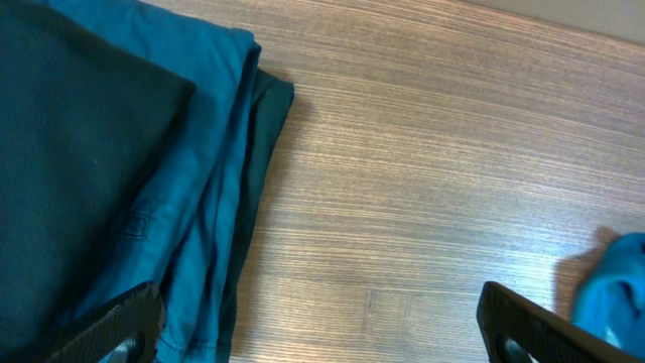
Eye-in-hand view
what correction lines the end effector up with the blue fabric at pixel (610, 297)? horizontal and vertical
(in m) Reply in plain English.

You'd go 0.268 m right and 0.157 m down.

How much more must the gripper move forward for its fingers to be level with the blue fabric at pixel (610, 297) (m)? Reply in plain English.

About 0.153 m, forward only.

